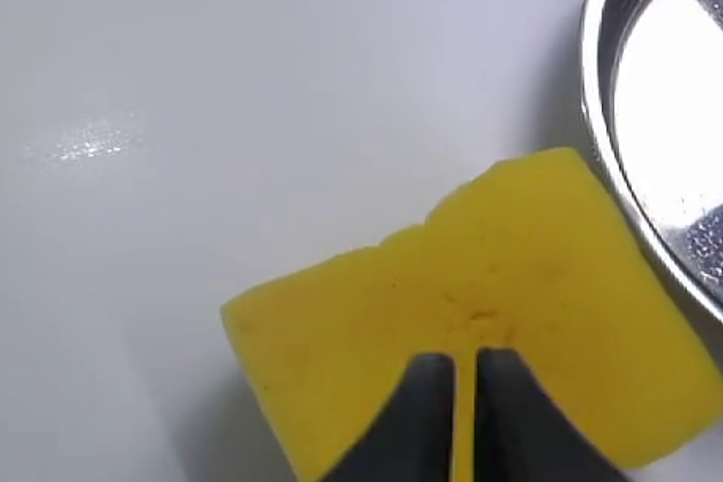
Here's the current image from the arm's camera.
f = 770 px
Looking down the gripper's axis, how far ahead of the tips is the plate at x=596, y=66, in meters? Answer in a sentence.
The fingertips would come level with the plate at x=596, y=66 after a forward move of 0.191 m.
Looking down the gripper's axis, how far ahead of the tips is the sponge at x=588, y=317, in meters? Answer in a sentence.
The fingertips would come level with the sponge at x=588, y=317 after a forward move of 0.111 m.
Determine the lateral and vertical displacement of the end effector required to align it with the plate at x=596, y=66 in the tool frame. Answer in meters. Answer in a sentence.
It's 0.049 m right and 0.028 m up in the gripper's frame.
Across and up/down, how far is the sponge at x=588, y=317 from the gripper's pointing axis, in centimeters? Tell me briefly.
Shift 3.8 cm right and 3.5 cm down.
